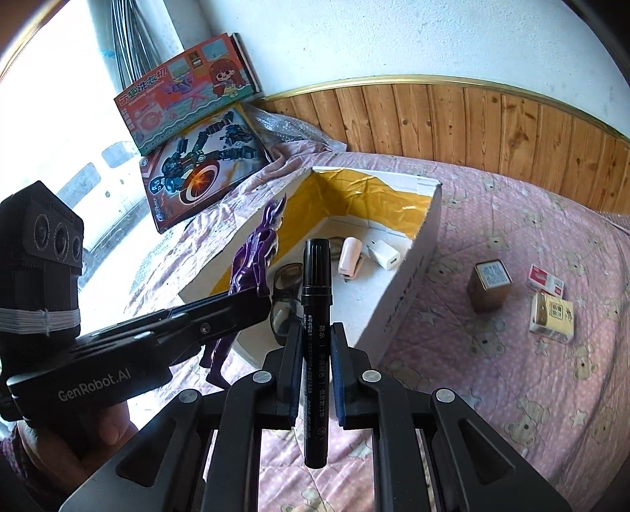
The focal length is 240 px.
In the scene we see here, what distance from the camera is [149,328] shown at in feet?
0.26

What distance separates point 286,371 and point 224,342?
0.160ft

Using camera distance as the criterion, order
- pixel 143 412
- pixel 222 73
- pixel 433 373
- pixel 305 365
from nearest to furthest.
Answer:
1. pixel 305 365
2. pixel 433 373
3. pixel 143 412
4. pixel 222 73

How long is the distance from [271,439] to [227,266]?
0.24 metres

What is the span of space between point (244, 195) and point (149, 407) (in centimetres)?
57.1

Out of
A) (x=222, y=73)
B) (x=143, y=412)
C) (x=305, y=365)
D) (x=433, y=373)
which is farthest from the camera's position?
(x=222, y=73)

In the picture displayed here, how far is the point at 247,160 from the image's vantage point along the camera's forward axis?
689 mm

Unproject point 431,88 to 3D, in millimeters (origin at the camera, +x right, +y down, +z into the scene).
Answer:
(272, -416, 400)

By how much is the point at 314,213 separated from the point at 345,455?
1.270 feet

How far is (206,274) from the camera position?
30.2 centimetres

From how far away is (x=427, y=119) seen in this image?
47.2cm

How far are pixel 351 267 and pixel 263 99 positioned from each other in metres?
0.76

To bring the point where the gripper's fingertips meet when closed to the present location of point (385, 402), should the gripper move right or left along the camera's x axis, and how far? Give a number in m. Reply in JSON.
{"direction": "right", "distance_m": 0.021}

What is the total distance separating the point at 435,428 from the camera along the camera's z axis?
5.8 cm

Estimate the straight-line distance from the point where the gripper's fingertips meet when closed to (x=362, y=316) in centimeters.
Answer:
20.1

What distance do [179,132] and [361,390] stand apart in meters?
0.94

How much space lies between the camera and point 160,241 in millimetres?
651

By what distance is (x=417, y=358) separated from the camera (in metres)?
0.26

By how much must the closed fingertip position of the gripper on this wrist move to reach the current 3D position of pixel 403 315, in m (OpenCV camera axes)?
(0.107, 0.022, 0.149)

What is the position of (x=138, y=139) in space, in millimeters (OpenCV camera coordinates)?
(-628, -458, 606)

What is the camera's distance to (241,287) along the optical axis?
0.13m

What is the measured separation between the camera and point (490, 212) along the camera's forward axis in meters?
0.37

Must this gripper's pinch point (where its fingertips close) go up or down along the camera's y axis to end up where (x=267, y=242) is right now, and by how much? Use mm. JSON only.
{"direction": "up", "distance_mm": 51}

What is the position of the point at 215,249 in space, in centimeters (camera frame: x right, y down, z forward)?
(-22.8, -4.2, 53.0)

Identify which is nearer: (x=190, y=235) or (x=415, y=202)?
(x=415, y=202)

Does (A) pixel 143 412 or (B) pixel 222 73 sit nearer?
(A) pixel 143 412
